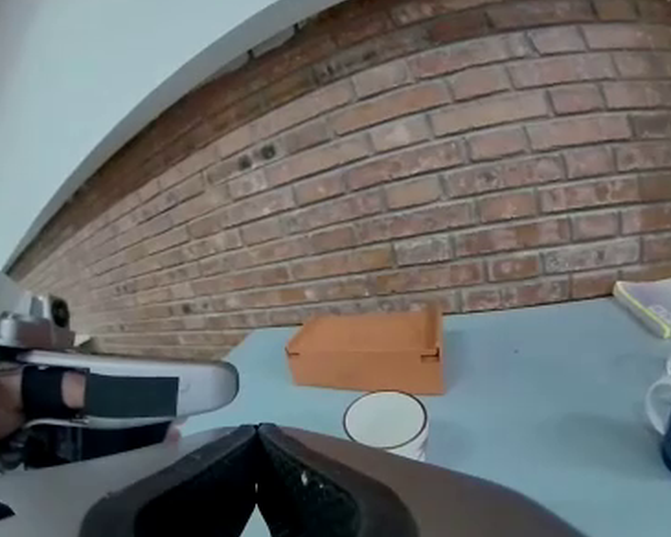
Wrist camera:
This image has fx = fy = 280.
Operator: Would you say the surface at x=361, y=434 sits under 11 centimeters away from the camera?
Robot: no
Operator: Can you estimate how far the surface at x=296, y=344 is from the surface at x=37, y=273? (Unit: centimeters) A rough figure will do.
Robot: My estimate is 210 centimeters.
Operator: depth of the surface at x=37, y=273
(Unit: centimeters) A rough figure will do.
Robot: It's 121 centimeters away.
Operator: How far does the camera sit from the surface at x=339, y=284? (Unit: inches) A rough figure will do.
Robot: 26 inches.
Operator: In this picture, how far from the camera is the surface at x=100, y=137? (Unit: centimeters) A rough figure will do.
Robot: It's about 56 centimeters away.
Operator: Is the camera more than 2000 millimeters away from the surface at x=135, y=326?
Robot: no
